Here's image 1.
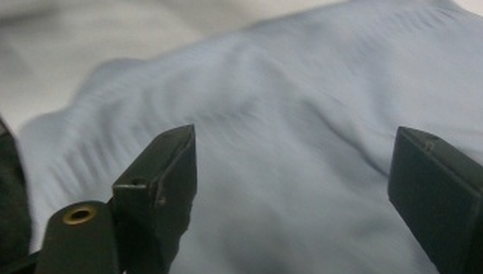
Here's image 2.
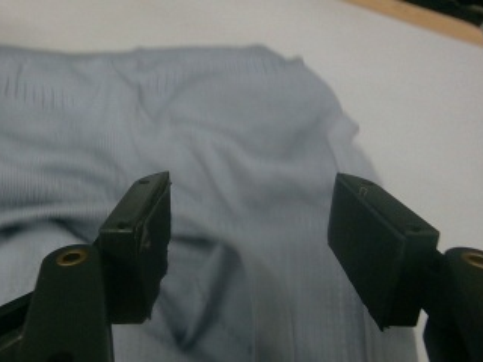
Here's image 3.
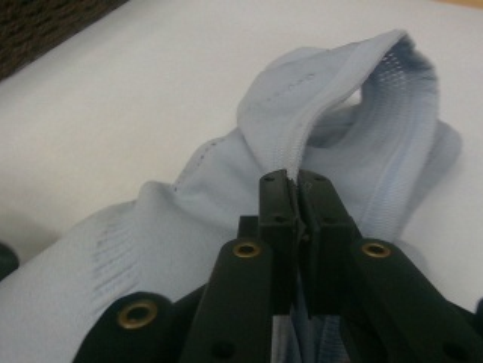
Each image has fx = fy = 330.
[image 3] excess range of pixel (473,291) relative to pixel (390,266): 93 millimeters.
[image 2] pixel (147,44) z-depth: 290 millimeters.
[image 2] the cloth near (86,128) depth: 220 millimeters.
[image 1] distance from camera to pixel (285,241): 161 millimeters.
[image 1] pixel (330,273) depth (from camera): 155 millimeters.
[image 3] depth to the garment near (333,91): 150 millimeters.
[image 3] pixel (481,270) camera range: 163 millimeters.
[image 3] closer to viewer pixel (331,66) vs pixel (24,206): Pixel (331,66).
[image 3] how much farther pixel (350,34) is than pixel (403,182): 169 millimeters.
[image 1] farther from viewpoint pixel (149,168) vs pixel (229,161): Pixel (229,161).
